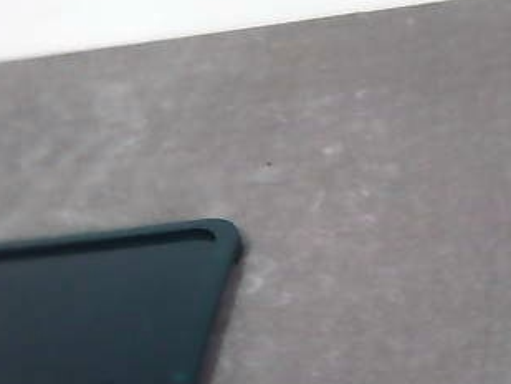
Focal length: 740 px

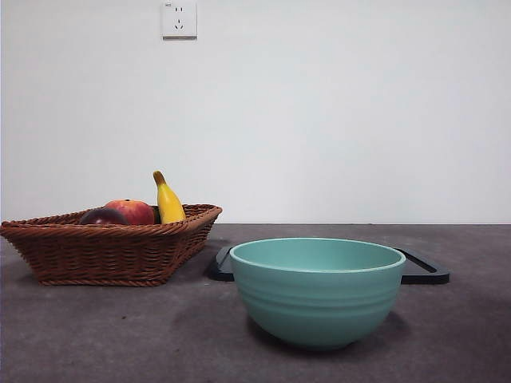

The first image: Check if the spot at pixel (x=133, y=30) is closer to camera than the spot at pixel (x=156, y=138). No.
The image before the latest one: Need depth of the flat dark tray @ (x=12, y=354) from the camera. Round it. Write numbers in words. Thirty-five centimetres.
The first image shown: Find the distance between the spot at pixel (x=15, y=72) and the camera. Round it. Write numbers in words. Seventy-four centimetres.
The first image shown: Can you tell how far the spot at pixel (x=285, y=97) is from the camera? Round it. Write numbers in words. Fifty-six centimetres.
